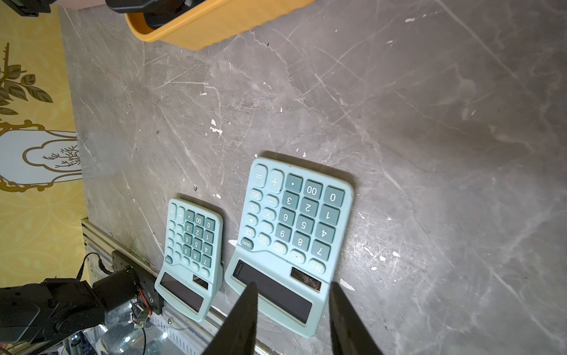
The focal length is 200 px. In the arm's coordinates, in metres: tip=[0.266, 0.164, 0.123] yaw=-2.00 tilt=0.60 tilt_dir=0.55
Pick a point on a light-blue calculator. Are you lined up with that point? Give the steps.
Light-blue calculator: at (298, 202)
Spot straight below the gripper: (345, 222)
Gap right in the image: about -0.050 m
Gap up in the image: about 0.010 m
Image right, in the arm's axes = (cos(yaw), sin(yaw)) = (cos(-2.00), sin(-2.00)) = (-0.416, -0.909)
Image up, in the arm's axes = (-sin(yaw), cos(yaw)) = (0.909, -0.416)
Move = gap right * image right + gap up * image up = -0.050 * (-0.416, -0.909) + 0.010 * (0.909, -0.416) = (0.030, 0.041) m
Goal = tip + move = (0.266, 0.164) + (0.030, 0.041) = (0.296, 0.205) m
Length of the move = sqrt(0.030^2 + 0.041^2) = 0.051 m
Lined up (within 0.02 m)? 0.051 >= 0.02, so no
